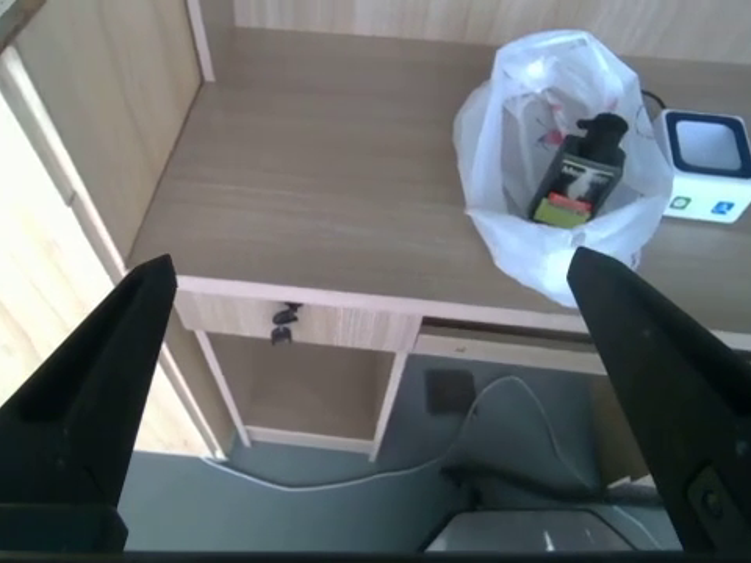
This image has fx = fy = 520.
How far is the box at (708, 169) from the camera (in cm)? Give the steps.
True span ~ 12.6 cm
Endpoints: (701, 113), (715, 221)
Apparent span = sqrt((715 - 701)**2 + (221 - 113)**2) = 109 px
Depth = focal length * true span / apparent span = 520 * 12.6 / 109 = 60.1 cm
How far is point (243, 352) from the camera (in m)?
0.997
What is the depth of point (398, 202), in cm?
59.9
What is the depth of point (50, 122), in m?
0.391
